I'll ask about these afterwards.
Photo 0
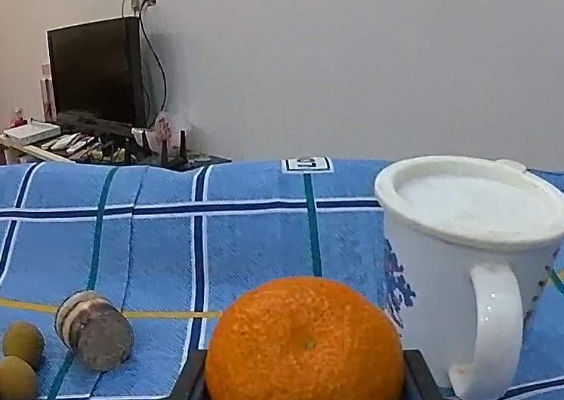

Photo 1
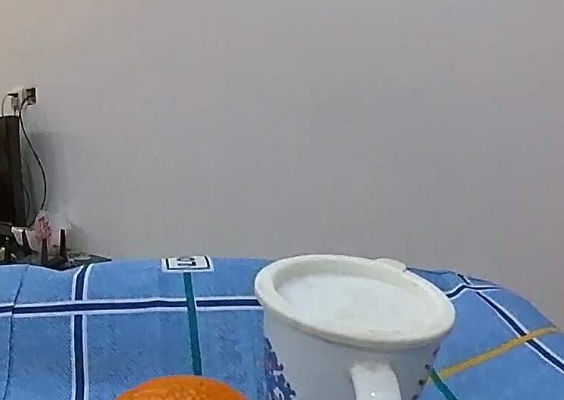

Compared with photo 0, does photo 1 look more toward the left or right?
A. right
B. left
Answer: A
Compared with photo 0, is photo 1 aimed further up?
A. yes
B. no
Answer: A
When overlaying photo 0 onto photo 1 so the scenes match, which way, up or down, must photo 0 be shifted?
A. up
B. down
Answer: B
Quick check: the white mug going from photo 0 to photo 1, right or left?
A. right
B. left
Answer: B
